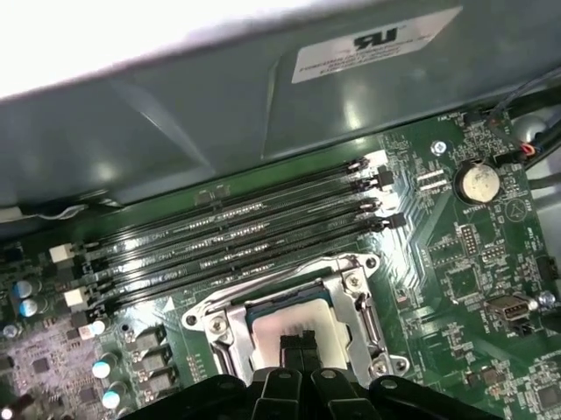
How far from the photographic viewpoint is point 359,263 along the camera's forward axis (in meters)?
0.175

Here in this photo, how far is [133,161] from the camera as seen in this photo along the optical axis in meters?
0.102

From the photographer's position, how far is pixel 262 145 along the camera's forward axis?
0.130m

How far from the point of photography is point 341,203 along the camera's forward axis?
17.4 cm

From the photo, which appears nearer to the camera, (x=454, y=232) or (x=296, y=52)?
(x=296, y=52)

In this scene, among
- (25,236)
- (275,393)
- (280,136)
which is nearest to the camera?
(275,393)

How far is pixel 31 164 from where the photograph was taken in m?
0.083

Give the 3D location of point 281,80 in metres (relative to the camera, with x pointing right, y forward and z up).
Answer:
(0.001, 0.070, 0.027)

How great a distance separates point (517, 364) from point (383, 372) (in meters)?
0.077

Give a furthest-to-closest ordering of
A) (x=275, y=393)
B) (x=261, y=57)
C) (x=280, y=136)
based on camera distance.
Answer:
(x=280, y=136), (x=275, y=393), (x=261, y=57)

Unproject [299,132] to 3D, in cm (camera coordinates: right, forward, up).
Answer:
(0.7, 12.5, 2.9)

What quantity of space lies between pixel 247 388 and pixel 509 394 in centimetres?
16.2

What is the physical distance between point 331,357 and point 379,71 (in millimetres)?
136

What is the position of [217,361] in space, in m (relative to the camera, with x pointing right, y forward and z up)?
(-0.030, 0.168, -0.072)

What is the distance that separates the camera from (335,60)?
0.221 ft

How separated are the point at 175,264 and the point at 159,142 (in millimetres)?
93

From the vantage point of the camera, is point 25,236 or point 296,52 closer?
point 296,52

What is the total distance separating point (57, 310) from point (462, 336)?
0.672 feet

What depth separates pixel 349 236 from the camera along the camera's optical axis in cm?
17.6

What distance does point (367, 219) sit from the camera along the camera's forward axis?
0.174 meters

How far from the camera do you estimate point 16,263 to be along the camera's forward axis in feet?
0.540

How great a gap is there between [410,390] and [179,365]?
0.115 m
